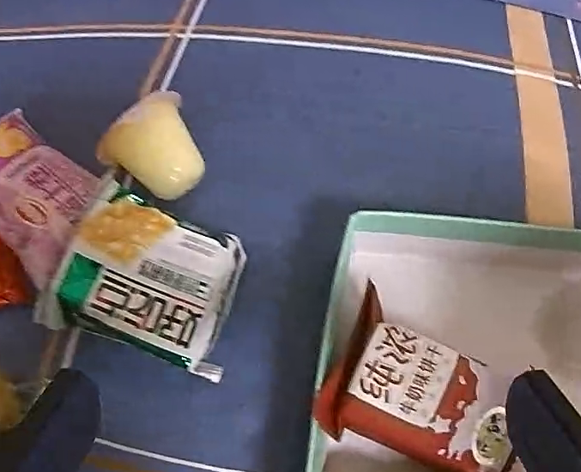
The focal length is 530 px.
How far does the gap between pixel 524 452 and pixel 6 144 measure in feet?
0.768

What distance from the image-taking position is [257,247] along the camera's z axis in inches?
9.04

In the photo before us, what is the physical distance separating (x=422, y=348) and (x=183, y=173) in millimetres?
126

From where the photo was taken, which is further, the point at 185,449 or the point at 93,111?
the point at 93,111

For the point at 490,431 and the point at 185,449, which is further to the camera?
the point at 185,449

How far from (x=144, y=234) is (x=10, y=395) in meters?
0.091

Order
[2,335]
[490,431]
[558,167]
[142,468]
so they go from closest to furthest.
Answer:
[490,431]
[142,468]
[2,335]
[558,167]

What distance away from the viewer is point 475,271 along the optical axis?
0.709ft

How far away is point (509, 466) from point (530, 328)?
0.066 m

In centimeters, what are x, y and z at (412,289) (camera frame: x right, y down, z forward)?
(5.0, 2.2, 21.4)

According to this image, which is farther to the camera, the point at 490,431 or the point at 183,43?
the point at 183,43

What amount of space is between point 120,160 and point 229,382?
10.5 centimetres

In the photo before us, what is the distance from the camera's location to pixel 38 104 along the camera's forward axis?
275mm

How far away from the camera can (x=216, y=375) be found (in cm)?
19.2

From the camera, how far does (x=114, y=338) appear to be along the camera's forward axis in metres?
0.193

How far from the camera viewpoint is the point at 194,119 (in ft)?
0.862

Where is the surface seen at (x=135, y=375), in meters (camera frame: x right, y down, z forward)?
(-0.064, 0.057, 0.205)

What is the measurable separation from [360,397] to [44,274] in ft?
0.433

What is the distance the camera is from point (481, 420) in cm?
16.6

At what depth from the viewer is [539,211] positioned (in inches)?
9.17

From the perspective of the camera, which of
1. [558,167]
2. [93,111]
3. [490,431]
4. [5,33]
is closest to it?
[490,431]

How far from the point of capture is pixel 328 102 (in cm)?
26.5

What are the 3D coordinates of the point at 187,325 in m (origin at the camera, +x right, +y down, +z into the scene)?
(-0.038, 0.033, 0.189)
